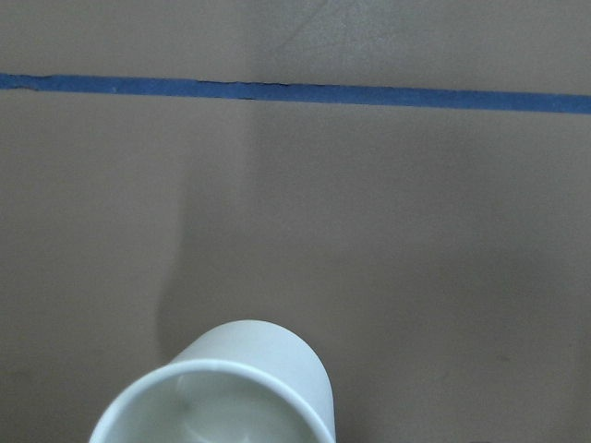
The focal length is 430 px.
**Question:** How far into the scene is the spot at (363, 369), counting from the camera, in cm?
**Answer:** I'd say 23.5 cm.

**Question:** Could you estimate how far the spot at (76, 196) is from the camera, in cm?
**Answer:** Close to 24.8 cm.

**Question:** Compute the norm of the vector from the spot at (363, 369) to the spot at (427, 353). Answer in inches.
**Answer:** About 1.4 in.

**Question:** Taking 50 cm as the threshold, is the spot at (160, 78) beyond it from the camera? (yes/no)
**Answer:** No

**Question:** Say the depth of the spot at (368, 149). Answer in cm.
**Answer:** About 23.7 cm.

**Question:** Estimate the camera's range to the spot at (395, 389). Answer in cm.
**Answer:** Approximately 23.4 cm.

